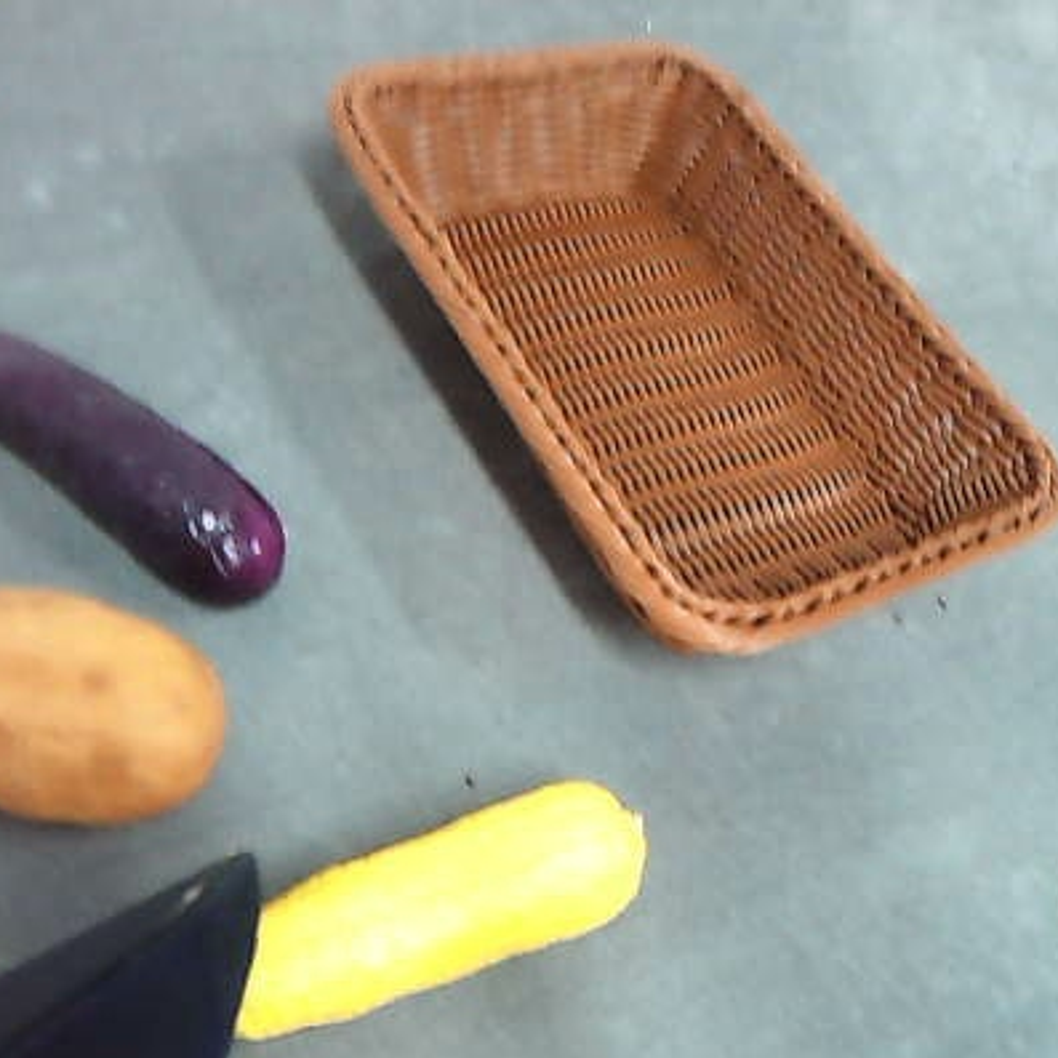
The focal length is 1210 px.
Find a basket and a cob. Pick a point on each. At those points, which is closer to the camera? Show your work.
Basket: pixel (691, 334), depth ≈ 54.3 cm
Cob: pixel (441, 907), depth ≈ 33.4 cm
Comparison: 33.4 < 54.3
Closer to the camera: cob
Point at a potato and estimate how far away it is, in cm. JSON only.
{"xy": [41, 702], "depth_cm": 31.7}
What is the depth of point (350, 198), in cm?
54.5
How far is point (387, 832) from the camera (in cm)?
38.2
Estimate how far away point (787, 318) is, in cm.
54.9
